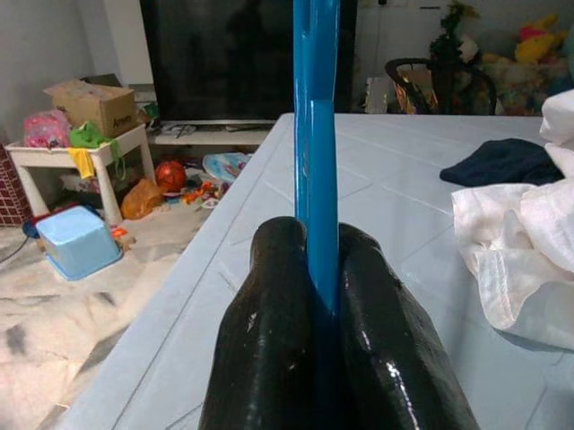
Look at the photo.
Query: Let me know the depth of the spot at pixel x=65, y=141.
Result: 162 centimeters
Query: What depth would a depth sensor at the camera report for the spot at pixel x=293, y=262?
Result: 7 centimeters
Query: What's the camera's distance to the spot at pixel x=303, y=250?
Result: 8 centimeters
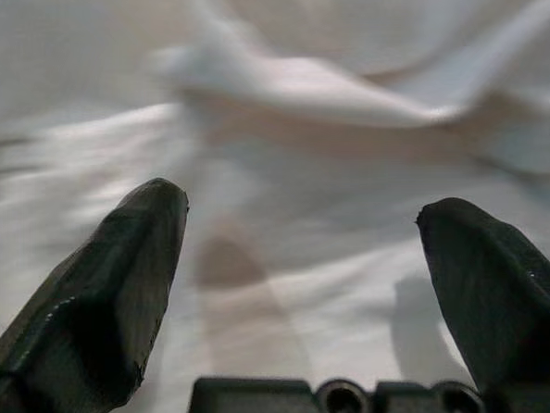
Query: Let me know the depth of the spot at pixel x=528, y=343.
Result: 6 centimeters
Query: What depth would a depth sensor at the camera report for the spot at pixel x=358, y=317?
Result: 12 centimeters
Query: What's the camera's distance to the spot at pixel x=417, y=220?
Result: 10 centimeters
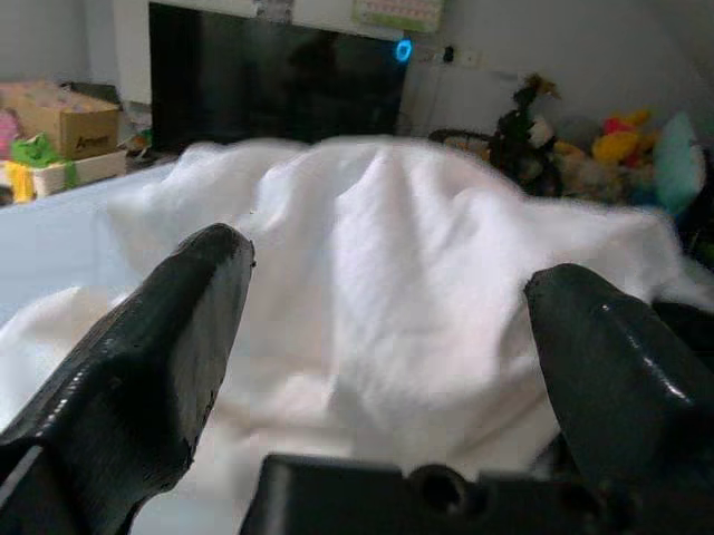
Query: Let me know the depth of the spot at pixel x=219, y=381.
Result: 9 centimeters
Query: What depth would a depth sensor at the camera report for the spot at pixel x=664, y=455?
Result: 6 centimeters
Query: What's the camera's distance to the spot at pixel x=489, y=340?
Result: 10 centimeters
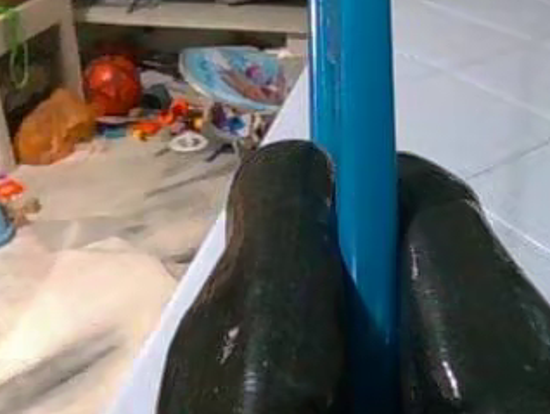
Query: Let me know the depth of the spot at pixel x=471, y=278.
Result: 7 centimeters
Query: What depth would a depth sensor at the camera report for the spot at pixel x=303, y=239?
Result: 7 centimeters
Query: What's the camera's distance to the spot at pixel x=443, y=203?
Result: 8 centimeters
